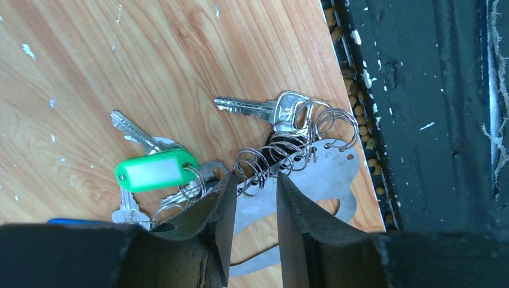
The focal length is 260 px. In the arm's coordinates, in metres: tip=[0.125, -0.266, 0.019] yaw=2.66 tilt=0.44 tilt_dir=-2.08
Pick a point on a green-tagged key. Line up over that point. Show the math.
Green-tagged key: at (152, 172)
Where the gripper would land: (256, 168)
Gap right in the picture ≈ -0.062 m
Gap up in the picture ≈ -0.001 m
Picture right, in the arm's axes = (cos(yaw), sin(yaw)) = (cos(2.66), sin(2.66)) = (-0.886, 0.463)
Picture up, in the arm's axes = (-sin(yaw), cos(yaw)) = (-0.463, -0.886)
Move = gap right × picture right + gap up × picture up = -0.062 × (-0.886, 0.463) + (-0.001) × (-0.463, -0.886) = (0.055, -0.028) m
New position = tip + move = (0.125, -0.266) + (0.055, -0.028) = (0.180, -0.294) m
Length of the move = √(0.055² + (-0.028)²) = 0.062 m
Already lined up (within 0.02 m)? 0.062 ≥ 0.02, so no
